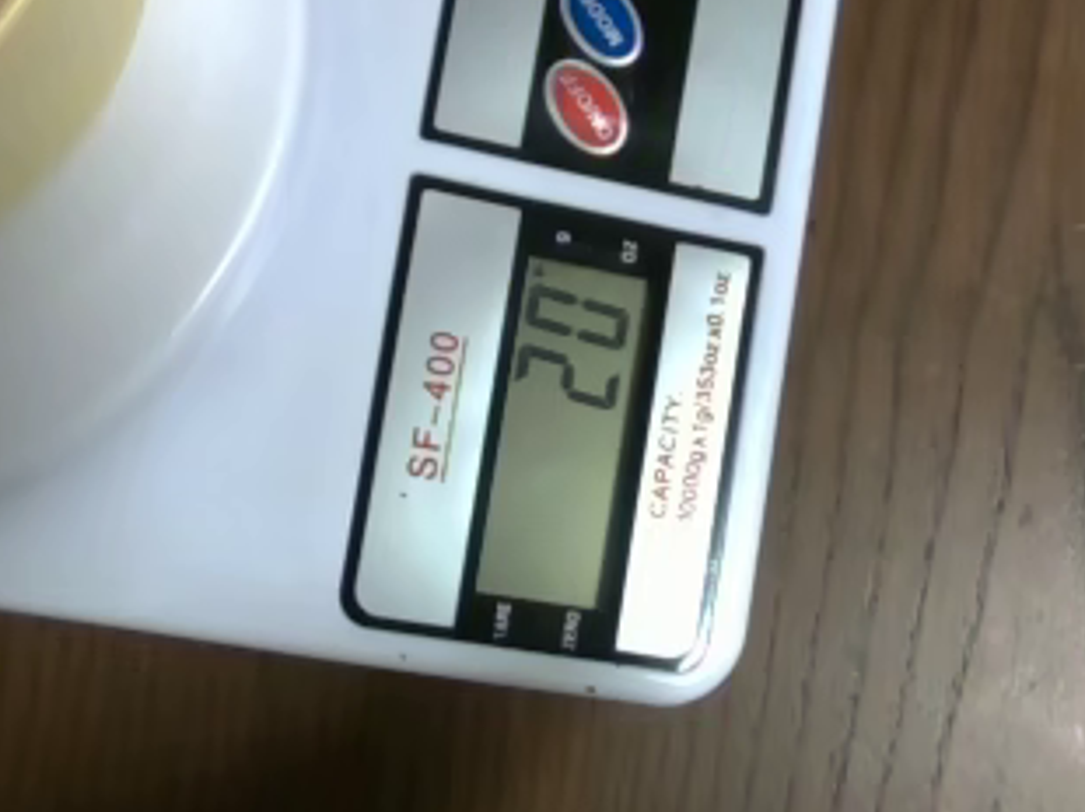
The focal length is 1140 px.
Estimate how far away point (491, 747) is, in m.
0.188
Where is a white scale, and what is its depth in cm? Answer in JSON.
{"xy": [397, 253], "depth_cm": 17.0}
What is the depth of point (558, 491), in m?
0.174
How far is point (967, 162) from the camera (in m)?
0.200
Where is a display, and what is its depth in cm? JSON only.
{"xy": [575, 348], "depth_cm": 17.5}
